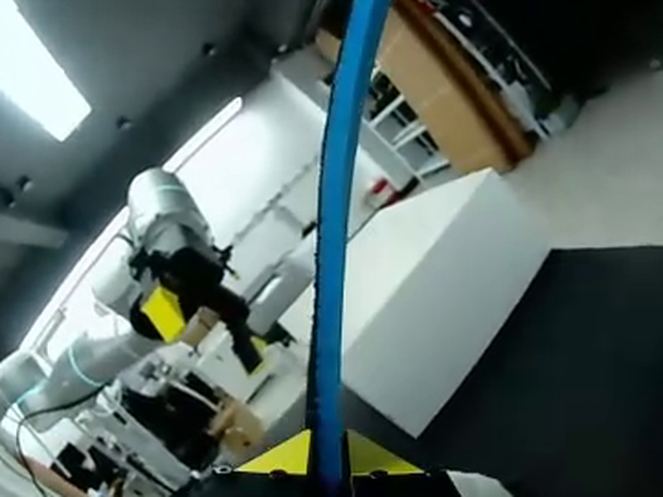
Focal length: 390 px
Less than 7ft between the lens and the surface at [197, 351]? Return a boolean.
False

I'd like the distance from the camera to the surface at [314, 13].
Roughly 13.9ft.

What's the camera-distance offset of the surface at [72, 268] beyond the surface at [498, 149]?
The gap is 3.5ft.

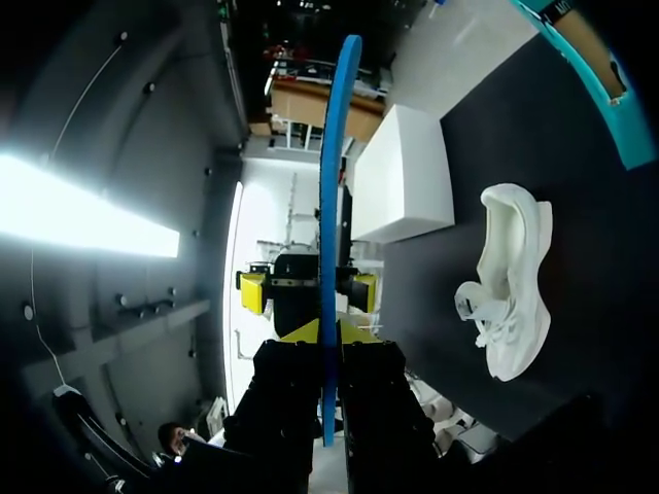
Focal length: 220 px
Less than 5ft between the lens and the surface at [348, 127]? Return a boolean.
False

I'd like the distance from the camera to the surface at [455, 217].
Roughly 1.4ft.

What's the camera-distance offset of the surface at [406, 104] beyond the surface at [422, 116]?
The gap is 5.6ft.

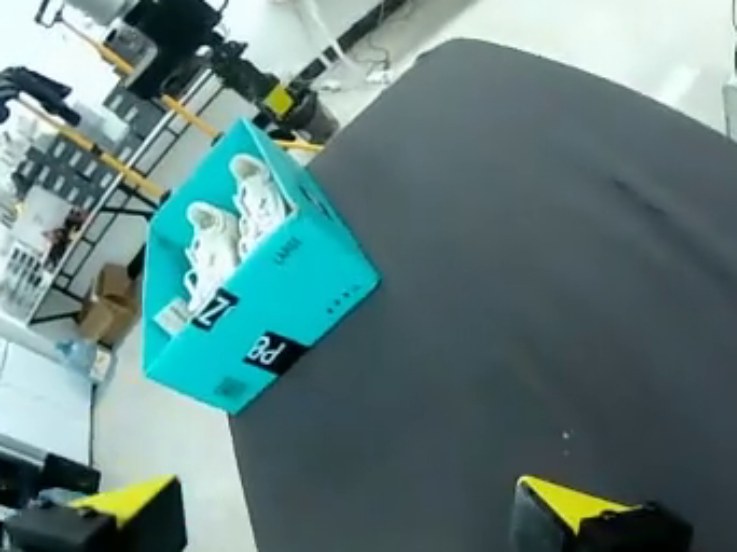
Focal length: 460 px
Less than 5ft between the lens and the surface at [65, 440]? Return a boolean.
False

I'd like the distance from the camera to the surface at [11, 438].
Roughly 6.7ft.

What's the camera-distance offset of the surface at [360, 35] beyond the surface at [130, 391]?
The gap is 1.8ft.

